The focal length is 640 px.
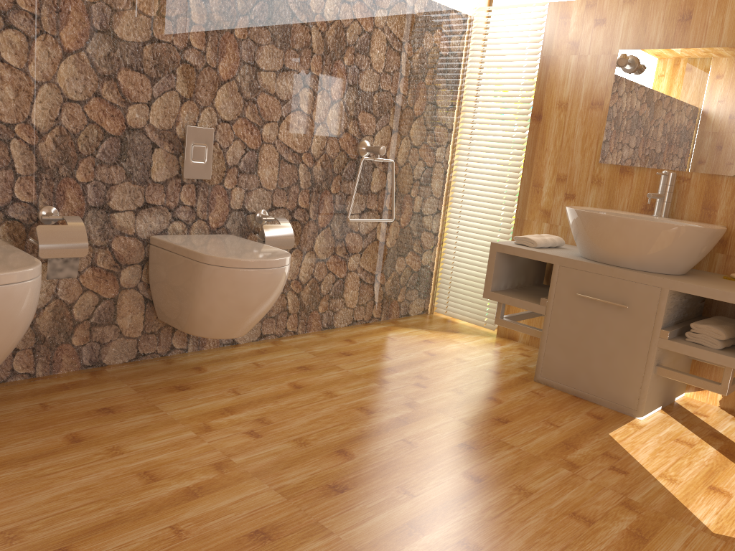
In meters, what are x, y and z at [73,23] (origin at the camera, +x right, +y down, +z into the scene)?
(-0.96, -0.82, 2.07)

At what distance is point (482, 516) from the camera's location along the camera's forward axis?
5.55 ft

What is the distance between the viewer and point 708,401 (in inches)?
110

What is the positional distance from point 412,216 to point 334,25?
1104 millimetres

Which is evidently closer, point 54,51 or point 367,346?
point 54,51

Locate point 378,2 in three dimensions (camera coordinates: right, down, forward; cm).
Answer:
(5, -128, 299)

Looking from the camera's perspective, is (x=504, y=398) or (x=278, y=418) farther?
(x=504, y=398)

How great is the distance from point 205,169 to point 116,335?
2.37ft

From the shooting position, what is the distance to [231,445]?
6.31 feet

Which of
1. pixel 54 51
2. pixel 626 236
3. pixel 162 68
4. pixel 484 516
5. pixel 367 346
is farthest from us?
pixel 367 346

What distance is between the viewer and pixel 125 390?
2.23 meters

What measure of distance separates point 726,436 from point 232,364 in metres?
1.95

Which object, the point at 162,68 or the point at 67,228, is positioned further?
the point at 162,68

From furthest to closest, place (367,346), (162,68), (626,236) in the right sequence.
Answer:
(367,346)
(626,236)
(162,68)

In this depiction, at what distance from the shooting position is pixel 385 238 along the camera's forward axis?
3.38 metres

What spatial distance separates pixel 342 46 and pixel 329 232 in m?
0.86

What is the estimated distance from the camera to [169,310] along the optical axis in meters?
2.39

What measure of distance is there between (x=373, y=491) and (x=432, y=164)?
7.14 feet

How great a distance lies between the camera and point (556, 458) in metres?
2.09

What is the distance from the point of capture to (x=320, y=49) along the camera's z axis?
110 inches

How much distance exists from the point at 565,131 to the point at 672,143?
0.52 meters

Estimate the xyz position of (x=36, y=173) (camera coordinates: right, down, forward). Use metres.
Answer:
(-1.08, -0.33, 2.08)

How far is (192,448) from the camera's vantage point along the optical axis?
6.18 ft
